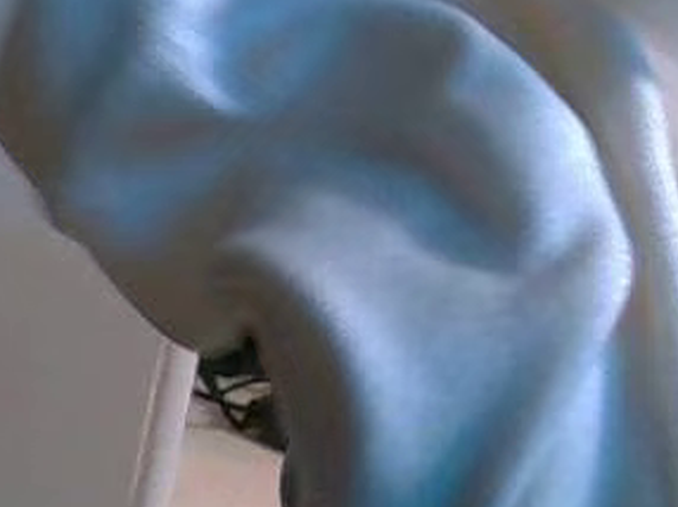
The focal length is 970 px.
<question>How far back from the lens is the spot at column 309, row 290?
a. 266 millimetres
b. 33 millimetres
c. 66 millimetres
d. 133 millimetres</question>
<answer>c</answer>
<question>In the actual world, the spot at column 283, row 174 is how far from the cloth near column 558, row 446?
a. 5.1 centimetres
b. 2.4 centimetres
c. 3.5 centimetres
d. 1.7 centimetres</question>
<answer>c</answer>
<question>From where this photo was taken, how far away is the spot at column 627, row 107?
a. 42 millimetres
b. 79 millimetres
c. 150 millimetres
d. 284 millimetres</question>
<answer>b</answer>
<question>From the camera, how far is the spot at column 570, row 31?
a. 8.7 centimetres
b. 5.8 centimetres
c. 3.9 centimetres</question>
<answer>a</answer>
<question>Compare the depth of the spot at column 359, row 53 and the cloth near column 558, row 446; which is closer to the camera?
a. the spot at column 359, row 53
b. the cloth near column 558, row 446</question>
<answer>b</answer>
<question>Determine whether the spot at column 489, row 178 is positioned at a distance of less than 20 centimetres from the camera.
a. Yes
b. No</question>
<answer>a</answer>
